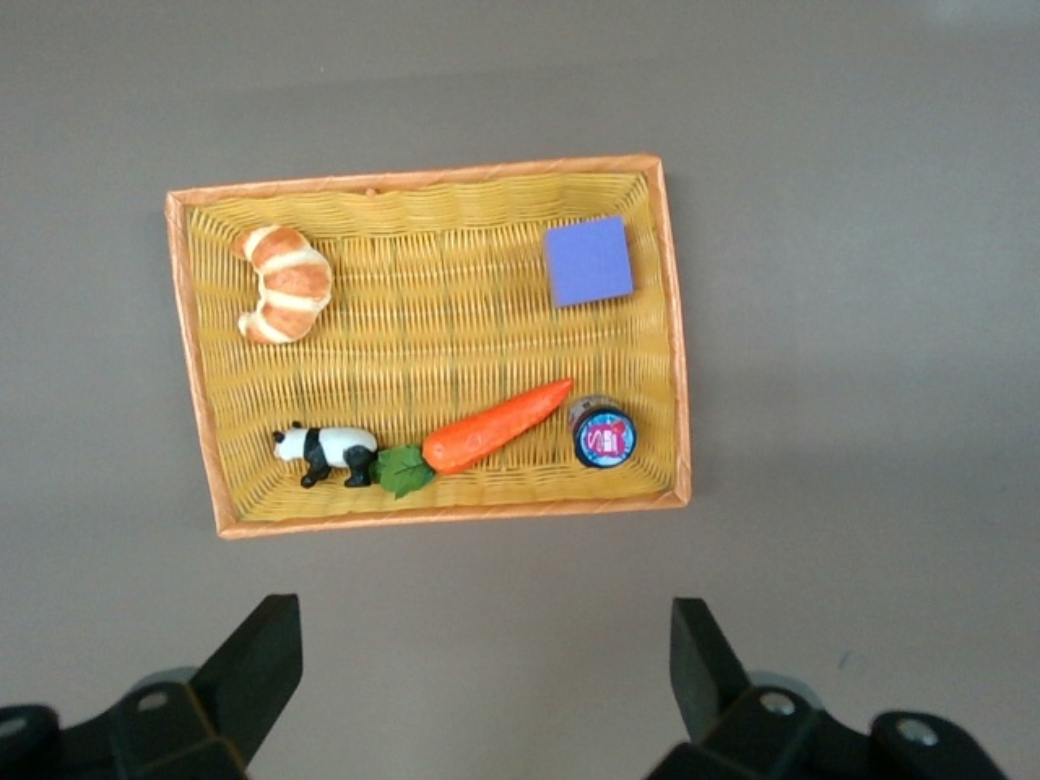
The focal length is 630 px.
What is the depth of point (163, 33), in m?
0.54
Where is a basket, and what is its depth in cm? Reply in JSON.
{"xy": [442, 324], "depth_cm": 55.7}
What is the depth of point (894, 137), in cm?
55.0
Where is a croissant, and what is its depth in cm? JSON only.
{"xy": [294, 272], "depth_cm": 50.4}
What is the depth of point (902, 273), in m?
0.56
